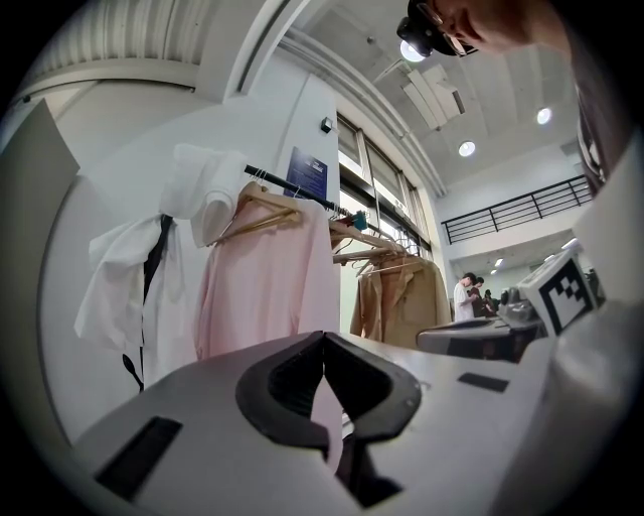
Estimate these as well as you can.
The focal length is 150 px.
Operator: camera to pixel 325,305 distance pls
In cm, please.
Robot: The depth is 20.4 cm.
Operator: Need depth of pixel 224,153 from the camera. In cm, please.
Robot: Maybe 32.4 cm.
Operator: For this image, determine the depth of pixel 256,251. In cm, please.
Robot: It's roughly 31.0 cm from the lens.
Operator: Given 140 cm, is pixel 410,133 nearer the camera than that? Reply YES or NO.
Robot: NO.
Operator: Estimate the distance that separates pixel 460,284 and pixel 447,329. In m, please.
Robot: They're about 2.954 m apart.
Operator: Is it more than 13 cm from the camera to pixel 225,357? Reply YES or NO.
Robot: NO.
